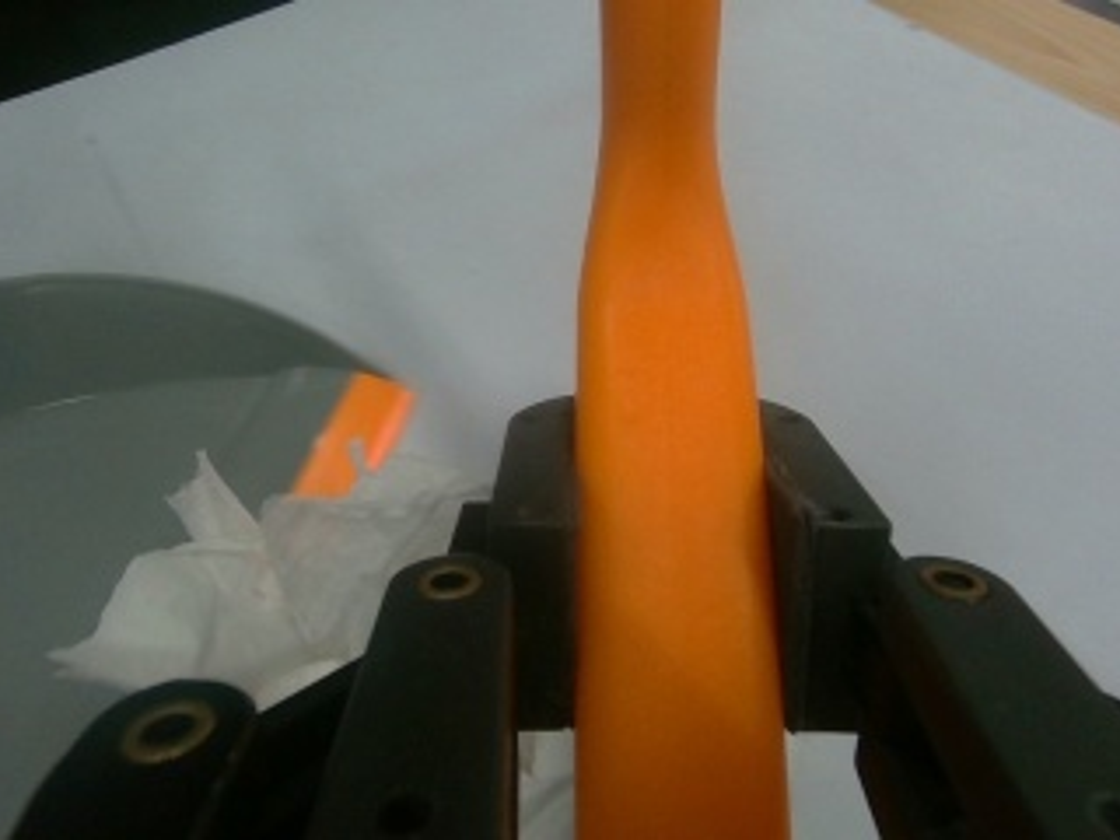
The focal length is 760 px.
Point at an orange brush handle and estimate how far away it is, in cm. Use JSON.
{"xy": [677, 656], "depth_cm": 7.8}
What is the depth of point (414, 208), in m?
0.258
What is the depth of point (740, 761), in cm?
7.5
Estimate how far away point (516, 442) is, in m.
0.095
